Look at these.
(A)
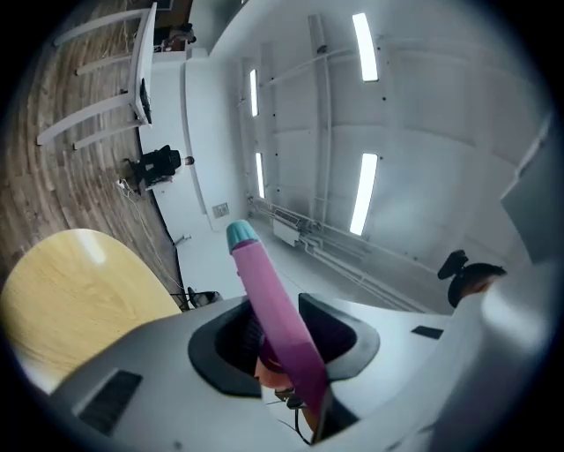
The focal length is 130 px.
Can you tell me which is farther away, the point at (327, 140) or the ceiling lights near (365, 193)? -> The point at (327, 140).
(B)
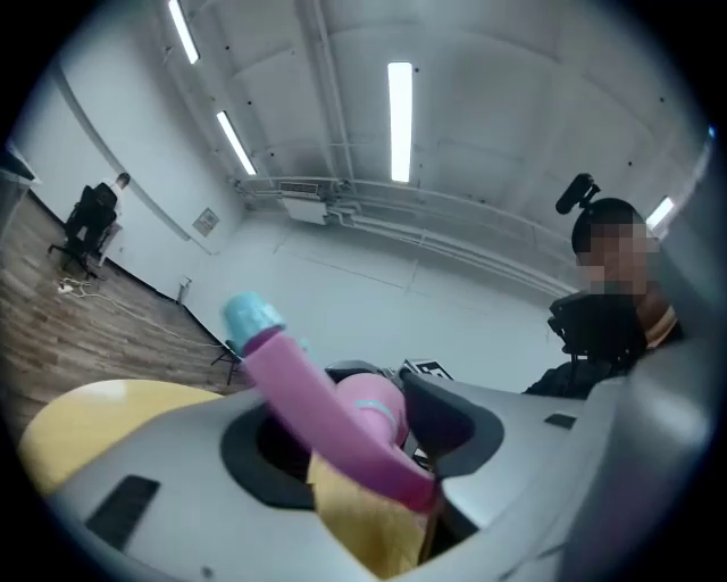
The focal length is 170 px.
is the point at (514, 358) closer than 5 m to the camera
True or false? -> True.
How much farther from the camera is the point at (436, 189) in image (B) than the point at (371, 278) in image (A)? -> 0.53 m.
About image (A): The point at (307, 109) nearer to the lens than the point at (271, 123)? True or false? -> True.
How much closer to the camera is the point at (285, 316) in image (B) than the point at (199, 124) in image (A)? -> 0.47 m.
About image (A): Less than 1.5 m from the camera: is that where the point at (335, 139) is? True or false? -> False.
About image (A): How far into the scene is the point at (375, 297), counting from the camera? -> 2.31 m.
